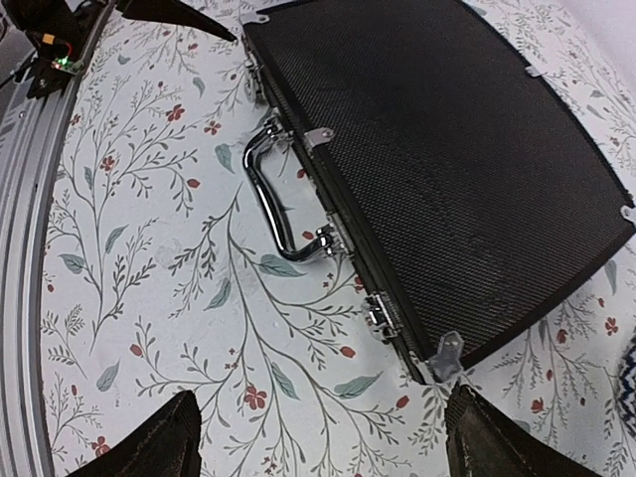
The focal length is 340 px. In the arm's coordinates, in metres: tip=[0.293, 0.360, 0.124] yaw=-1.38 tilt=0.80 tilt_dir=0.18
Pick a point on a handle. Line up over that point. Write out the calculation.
Handle: pixel (263, 141)
Where the gripper would land: (323, 384)
Offset right in the image ~ -0.041 m
Offset up in the image ~ 0.176 m
Image right, in the arm's axes = (cos(yaw), sin(yaw)) = (cos(-1.38), sin(-1.38)) = (0.190, -0.982)
Image up, in the arm's axes = (-sin(yaw), cos(yaw)) = (0.982, 0.190)
Move = offset right * image right + offset up * image up = -0.041 * (0.190, -0.982) + 0.176 * (0.982, 0.190) = (0.165, 0.074) m
New position = tip + move = (0.293, 0.360) + (0.165, 0.074) = (0.458, 0.434) m
Length of the move = sqrt(0.165**2 + 0.074**2) = 0.181 m
Lined up before moving (within 0.02 m)? 0.181 >= 0.02, so no
